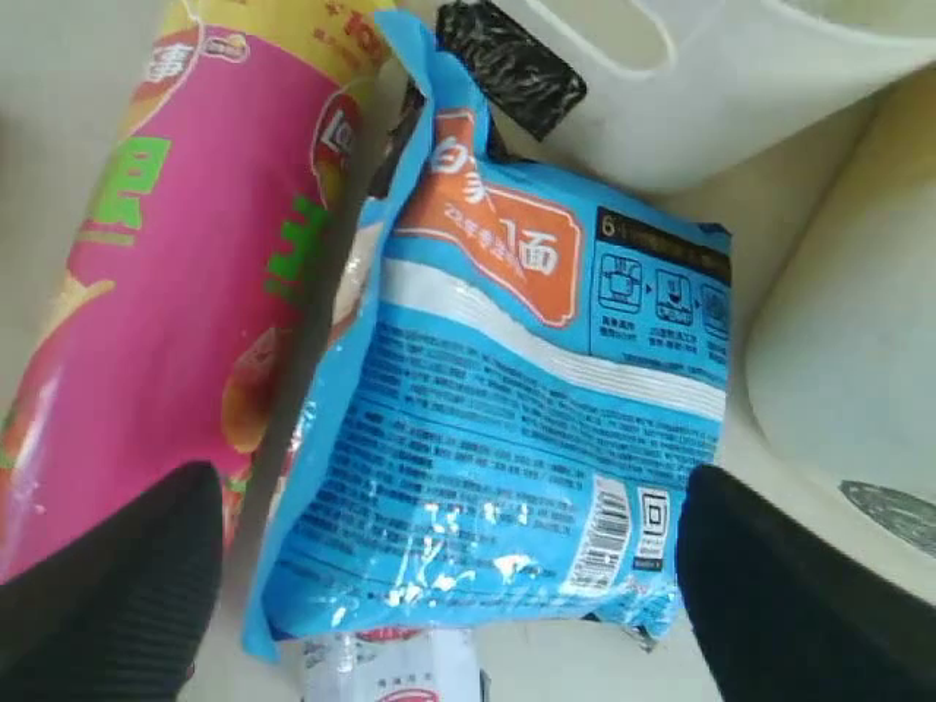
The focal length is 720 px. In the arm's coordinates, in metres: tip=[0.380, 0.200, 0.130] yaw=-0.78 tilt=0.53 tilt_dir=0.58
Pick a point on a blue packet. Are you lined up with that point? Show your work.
Blue packet: pixel (515, 402)
Spot straight below the gripper: (438, 493)
Gap right in the picture ≈ 0.019 m
Gap up in the picture ≈ 0.020 m
Picture right, in the arm's axes = (cos(yaw), sin(yaw)) = (cos(-0.78), sin(-0.78)) = (0.711, -0.703)
Picture up, in the arm's axes = (-sin(yaw), cos(yaw)) = (0.703, 0.711)
Move = gap right × picture right + gap up × picture up = 0.019 × (0.711, -0.703) + 0.020 × (0.703, 0.711) = (0.028, 0.001) m
Target = tip + move = (0.380, 0.200) + (0.028, 0.001) = (0.408, 0.201) m
Distance to move = √(0.028² + 0.001²) = 0.028 m
Lined up (within 0.02 m)? 0.028 ≥ 0.02, so no
